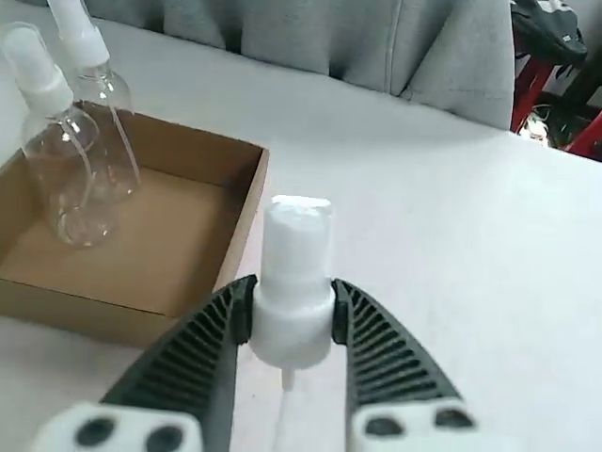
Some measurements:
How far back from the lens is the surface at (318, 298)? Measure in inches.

4.9 inches

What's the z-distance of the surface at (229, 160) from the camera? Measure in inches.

13.1 inches

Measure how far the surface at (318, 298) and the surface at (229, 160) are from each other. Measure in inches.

9.1 inches

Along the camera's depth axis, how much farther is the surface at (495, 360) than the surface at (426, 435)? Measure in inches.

9.3 inches

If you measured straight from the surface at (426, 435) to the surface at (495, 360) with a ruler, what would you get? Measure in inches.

10.6 inches

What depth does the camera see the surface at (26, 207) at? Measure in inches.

11.4 inches

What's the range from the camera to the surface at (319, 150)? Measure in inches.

16.6 inches

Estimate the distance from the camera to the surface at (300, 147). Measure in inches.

16.5 inches

